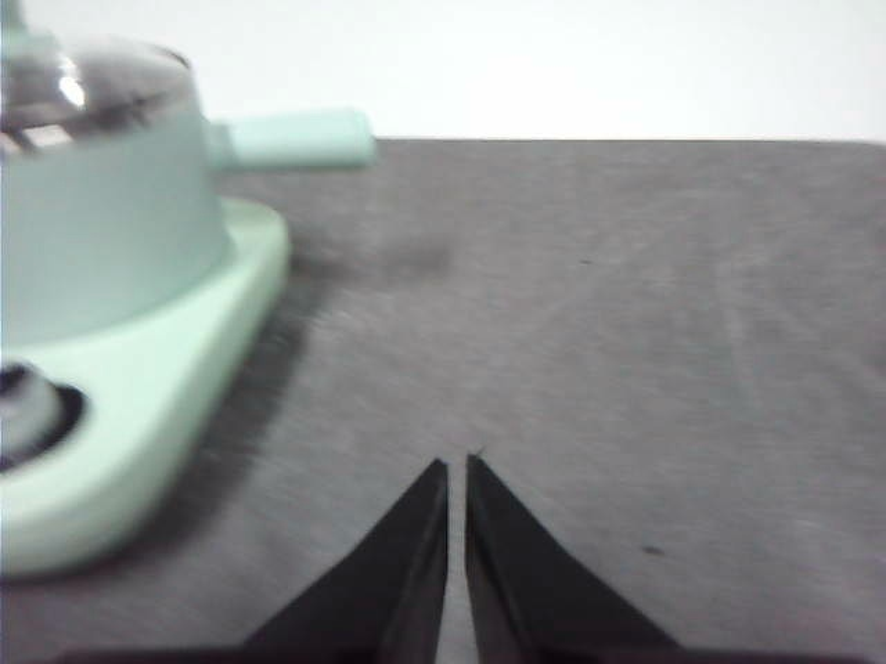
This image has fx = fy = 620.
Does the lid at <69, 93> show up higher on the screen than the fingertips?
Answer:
Yes.
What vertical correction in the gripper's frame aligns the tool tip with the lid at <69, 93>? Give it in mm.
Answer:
The gripper's vertical error to the lid at <69, 93>, expressed in its own frame, is 70 millimeters up.
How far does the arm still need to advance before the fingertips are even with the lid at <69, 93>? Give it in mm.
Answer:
Only counting the approach direction, the lid at <69, 93> is forward of the fingertip plane by 158 millimeters.
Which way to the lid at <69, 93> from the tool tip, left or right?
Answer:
Relative to my fingers, the lid at <69, 93> is on my left.
